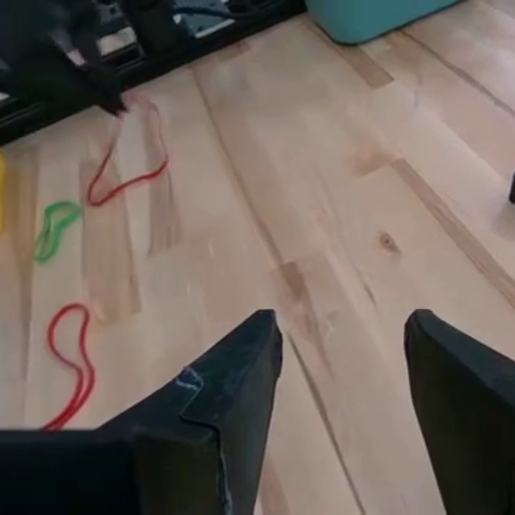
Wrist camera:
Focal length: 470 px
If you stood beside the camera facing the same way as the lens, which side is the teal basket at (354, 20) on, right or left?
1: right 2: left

1

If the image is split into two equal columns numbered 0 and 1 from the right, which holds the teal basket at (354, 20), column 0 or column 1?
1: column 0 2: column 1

1

